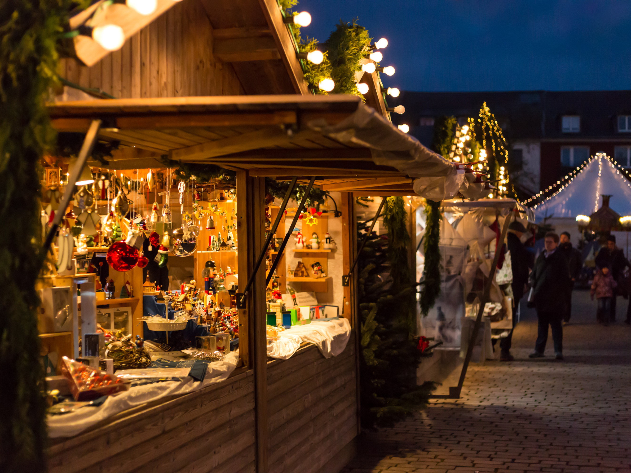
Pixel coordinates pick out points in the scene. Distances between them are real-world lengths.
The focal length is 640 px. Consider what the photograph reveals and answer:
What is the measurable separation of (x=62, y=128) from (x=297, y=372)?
2950 mm

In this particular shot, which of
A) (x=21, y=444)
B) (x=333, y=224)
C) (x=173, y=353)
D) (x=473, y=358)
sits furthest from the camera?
(x=473, y=358)

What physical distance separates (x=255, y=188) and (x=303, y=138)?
1588 millimetres

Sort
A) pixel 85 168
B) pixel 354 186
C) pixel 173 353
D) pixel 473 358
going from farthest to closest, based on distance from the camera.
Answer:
pixel 473 358 → pixel 354 186 → pixel 173 353 → pixel 85 168

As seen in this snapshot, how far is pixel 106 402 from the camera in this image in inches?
121

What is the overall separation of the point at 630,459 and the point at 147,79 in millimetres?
5229

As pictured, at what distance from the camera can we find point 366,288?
22.8 feet

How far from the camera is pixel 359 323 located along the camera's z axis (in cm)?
670

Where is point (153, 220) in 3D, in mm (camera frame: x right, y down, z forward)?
(-1253, -125, 4935)

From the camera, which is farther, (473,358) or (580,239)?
(580,239)

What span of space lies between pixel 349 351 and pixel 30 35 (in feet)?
15.1

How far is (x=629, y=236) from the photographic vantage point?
23.4 metres

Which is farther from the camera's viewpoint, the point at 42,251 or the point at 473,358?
the point at 473,358

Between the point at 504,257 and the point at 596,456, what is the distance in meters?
5.00

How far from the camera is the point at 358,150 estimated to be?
11.5 feet

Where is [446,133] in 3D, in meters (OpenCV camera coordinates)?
(1.72, -1.35, 8.42)

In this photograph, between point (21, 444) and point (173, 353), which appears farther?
point (173, 353)

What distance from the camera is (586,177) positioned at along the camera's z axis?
645 inches

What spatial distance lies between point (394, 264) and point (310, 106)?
16.2ft

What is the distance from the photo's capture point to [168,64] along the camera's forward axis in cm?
430

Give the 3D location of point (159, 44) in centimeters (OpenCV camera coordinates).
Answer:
(-102, -125, 417)

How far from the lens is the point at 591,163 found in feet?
53.1

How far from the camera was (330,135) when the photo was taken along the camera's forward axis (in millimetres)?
2683
